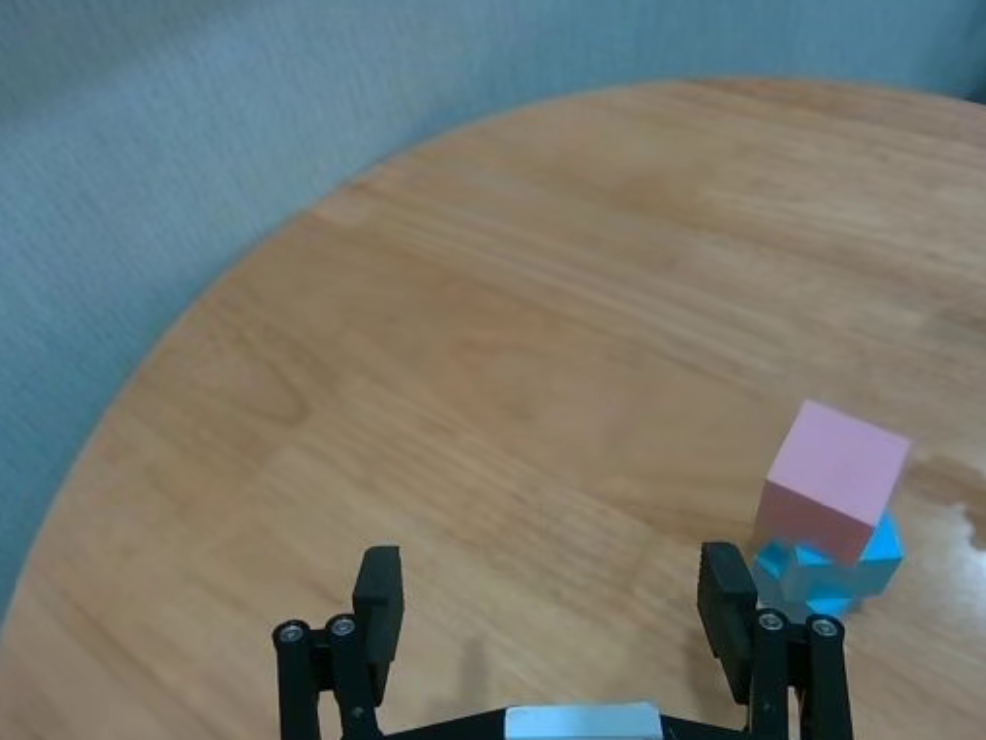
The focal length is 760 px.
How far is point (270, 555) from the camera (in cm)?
31.8
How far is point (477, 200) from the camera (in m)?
0.43
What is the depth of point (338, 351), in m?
0.38
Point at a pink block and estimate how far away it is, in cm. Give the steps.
Pixel: (835, 467)
Opposite edges: (806, 543), (856, 419)
Span in pixels = √((856 - 806)² + (543 - 419)²) = 134 px
Actual span ≈ 3.8 cm
Distance = focal length · actual span / span in pixels = 760 · 3.8 / 134 = 21.6 cm
